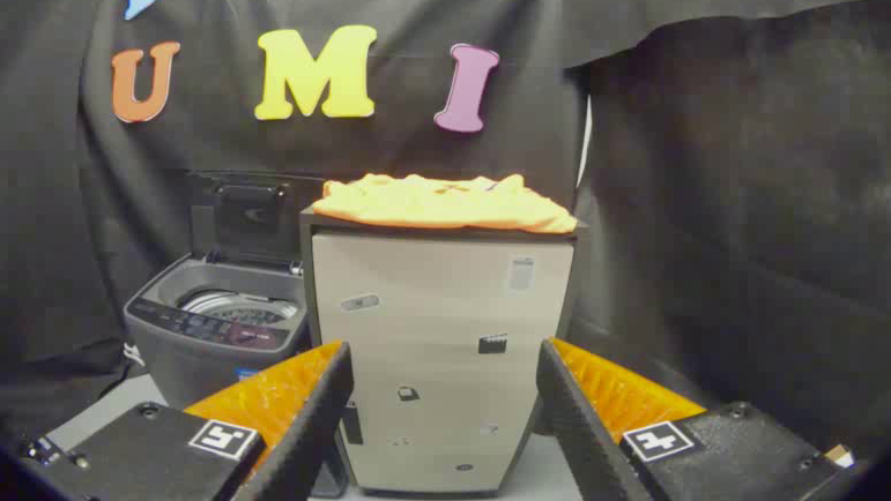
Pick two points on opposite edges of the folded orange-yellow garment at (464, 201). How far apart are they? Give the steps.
Physical size ≈ 36.6 cm
Edges: (322, 196), (562, 205)
Size in pixels = √((562 − 322)² + (205 − 196)²) = 240 px
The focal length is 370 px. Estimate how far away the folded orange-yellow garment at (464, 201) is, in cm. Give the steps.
Distance = focal length × physical size / size in pixels = 370 × 36.6 / 240 = 56.4 cm
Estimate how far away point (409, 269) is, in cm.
51.8
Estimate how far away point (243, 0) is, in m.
0.856
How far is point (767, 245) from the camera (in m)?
0.464
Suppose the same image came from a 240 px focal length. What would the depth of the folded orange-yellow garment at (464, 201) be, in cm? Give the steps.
Distance = focal length × physical size / size in pixels = 240 × 36.6 / 240 = 36.6 cm
